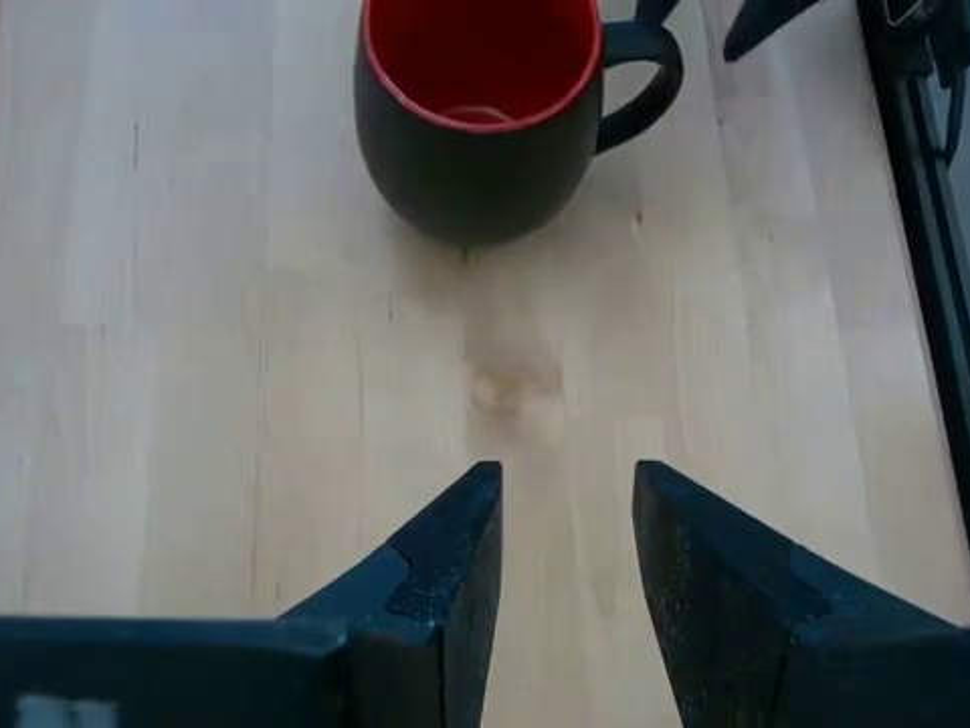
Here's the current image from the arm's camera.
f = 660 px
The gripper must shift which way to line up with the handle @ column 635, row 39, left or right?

Confirmed: right.

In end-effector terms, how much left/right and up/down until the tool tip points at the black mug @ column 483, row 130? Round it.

That's 0.02 m left and 0.06 m up.

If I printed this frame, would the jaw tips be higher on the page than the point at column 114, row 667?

Yes.

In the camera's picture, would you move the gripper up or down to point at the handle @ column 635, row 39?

Looks like up.

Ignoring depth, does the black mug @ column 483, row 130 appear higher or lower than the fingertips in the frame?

In the frame, the black mug @ column 483, row 130 appears higher than the fingertips.

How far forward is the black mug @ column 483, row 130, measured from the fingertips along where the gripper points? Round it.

0.14 m more.

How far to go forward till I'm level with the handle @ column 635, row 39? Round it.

About 0.18 m along the axis.

